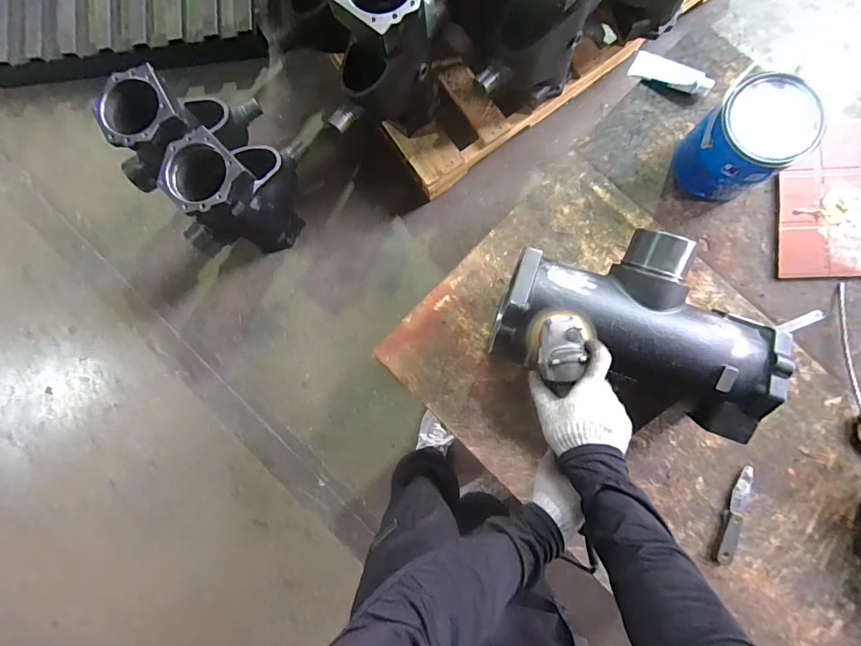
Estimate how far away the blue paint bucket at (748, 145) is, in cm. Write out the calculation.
Endpoints: (675, 187), (814, 91)
True size ≈ 30.3 cm
Apparent size = sqrt((814 - 675)^2 + (187 - 91)^2) = 169 px
Focal length ≈ 410 px
Depth = focal length * true size / apparent size = 410 * 30.3 / 169 = 73.5 cm
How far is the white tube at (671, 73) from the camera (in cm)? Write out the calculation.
Endpoints: (632, 62), (712, 87)
True size ≈ 16.8 cm
Apparent size = sqrt((712 - 632)^2 + (87 - 62)^2) = 84 px
Depth = focal length * true size / apparent size = 410 * 16.8 / 84 = 82.0 cm
